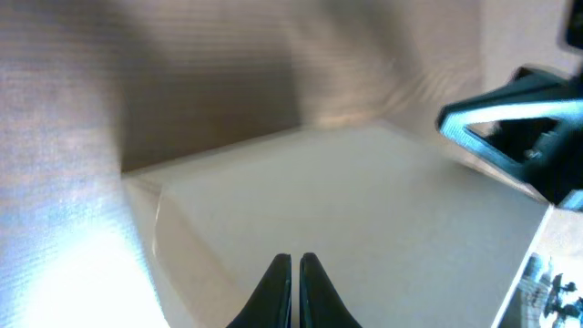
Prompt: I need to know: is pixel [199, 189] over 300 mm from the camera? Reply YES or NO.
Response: NO

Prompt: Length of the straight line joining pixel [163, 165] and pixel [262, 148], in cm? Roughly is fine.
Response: Approximately 10 cm

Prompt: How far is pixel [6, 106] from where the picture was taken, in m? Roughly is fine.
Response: Approximately 0.18 m

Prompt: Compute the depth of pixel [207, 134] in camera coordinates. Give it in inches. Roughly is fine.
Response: Approximately 10 in

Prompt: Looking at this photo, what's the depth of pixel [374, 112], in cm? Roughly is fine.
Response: Approximately 44 cm

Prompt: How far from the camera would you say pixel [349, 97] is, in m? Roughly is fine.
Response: Approximately 0.40 m

